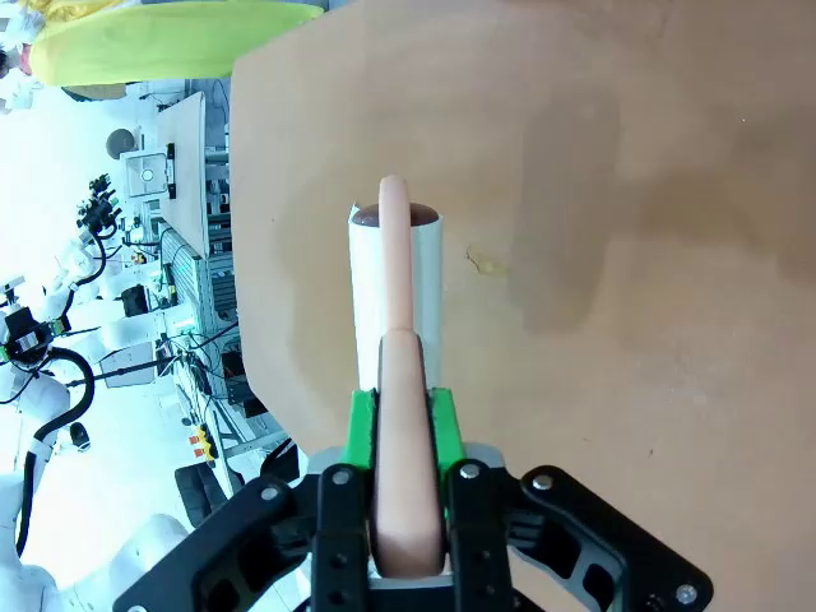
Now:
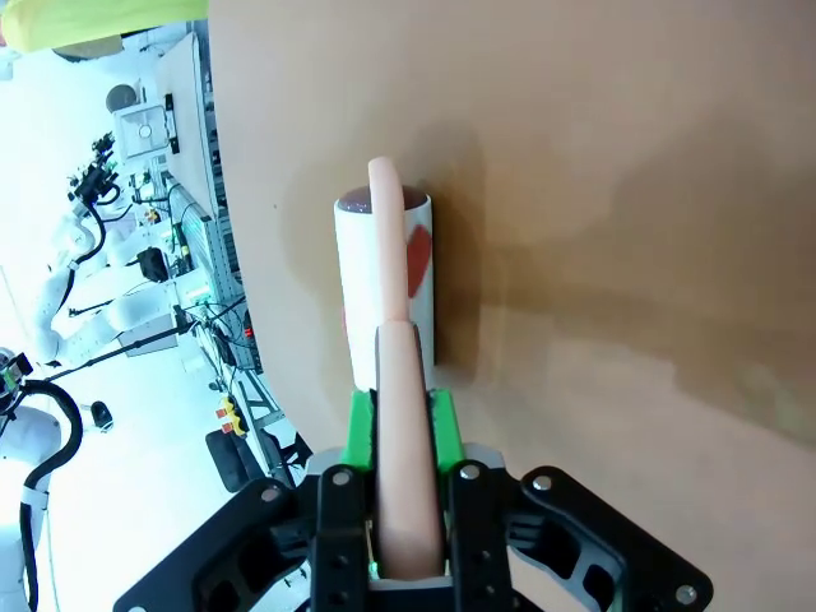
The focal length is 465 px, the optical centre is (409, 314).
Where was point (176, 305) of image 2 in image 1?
[163, 333]
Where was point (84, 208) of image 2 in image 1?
[90, 235]
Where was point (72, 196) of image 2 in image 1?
[80, 223]
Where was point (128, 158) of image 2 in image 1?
[130, 197]
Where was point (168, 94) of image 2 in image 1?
[171, 144]
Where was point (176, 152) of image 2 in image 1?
[173, 197]
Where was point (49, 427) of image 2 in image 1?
[61, 393]
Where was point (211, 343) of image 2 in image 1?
[188, 376]
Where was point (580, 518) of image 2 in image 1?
on the gripper
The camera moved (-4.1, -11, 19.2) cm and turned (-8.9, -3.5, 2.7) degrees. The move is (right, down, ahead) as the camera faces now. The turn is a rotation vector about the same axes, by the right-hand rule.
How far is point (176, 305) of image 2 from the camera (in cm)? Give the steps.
Match in image 1: (163, 333)
Lens distortion: too large to triangulate
Depth ≈ 146.5 cm
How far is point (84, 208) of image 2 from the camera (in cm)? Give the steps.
Match in image 1: (90, 235)
Lens distortion: too large to triangulate
Depth ≈ 127.6 cm
